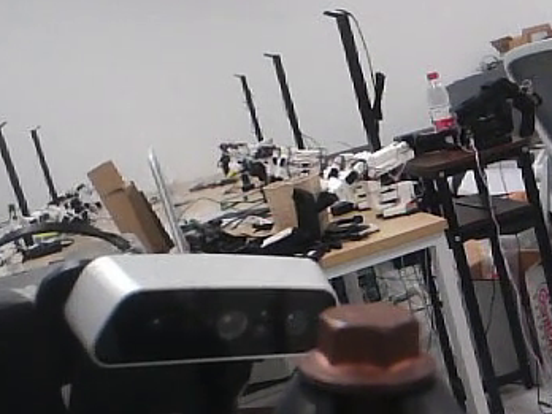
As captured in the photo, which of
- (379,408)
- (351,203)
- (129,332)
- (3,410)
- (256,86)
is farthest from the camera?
(256,86)

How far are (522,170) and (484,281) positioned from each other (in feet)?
1.474

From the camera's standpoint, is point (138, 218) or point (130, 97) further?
point (130, 97)

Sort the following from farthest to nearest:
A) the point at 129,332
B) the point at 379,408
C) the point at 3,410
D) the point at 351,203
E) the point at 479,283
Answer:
the point at 479,283 > the point at 351,203 > the point at 3,410 > the point at 129,332 > the point at 379,408

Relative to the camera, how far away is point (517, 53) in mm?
2279

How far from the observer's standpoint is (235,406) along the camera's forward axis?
234 millimetres

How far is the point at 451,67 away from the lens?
4.614m

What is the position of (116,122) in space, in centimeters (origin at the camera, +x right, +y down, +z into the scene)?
(-88.3, -47.0, 450.3)

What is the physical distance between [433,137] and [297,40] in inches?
100.21

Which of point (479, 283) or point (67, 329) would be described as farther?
point (479, 283)

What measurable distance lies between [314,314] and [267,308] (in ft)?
0.051

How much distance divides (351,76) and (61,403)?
1964 mm

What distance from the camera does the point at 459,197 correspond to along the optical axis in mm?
2216

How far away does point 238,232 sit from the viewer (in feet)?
7.122

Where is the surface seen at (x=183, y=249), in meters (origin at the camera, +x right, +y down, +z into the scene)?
(-0.238, 0.111, 2.051)

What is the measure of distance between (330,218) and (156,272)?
1783 millimetres

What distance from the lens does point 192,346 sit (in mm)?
218

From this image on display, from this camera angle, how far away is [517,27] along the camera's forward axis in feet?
15.176

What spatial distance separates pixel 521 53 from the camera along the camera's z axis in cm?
226.9

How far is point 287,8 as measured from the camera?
178.61 inches

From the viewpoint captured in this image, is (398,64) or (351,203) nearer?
(351,203)

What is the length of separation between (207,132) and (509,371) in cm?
261.3

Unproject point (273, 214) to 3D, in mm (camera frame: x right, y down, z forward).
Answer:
(-6, 21, 2070)
